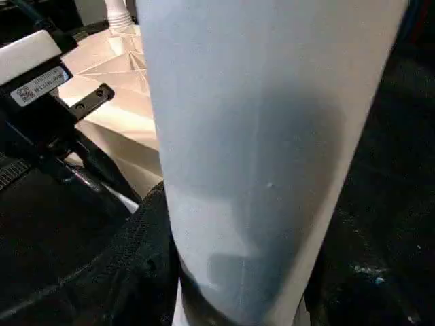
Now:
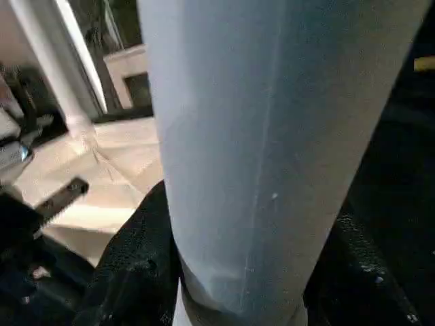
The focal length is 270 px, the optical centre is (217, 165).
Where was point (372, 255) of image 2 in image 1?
on the gripper
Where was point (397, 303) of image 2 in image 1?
on the gripper
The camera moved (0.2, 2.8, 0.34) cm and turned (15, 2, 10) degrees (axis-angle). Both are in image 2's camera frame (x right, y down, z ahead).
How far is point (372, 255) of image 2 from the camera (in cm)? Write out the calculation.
Match in image 1: it moves with the camera, so can't triangulate
Depth by eye ≈ 6.5 cm
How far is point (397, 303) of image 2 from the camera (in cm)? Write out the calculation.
Match in image 1: it moves with the camera, so can't triangulate
Depth by eye ≈ 5.5 cm
